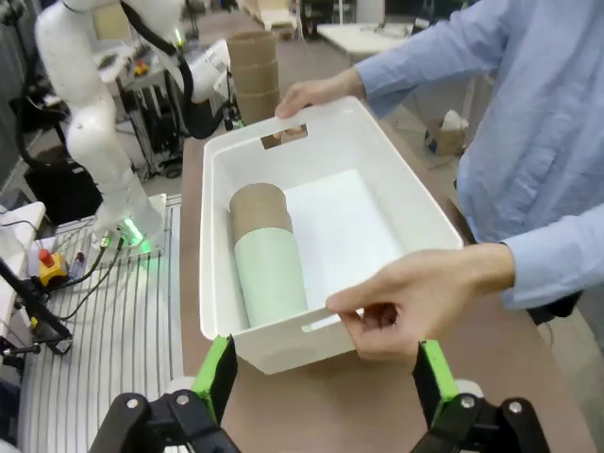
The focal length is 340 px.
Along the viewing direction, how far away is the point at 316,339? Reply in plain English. Roughly 332 mm.
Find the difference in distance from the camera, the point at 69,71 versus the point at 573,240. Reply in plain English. It's 275 mm deeper.
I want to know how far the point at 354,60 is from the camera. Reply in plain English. About 1614 mm.
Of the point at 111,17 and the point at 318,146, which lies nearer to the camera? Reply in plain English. The point at 318,146, by the look of it.
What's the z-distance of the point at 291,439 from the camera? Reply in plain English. Its depth is about 412 mm.
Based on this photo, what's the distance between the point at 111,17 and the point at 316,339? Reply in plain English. It's about 3250 mm.
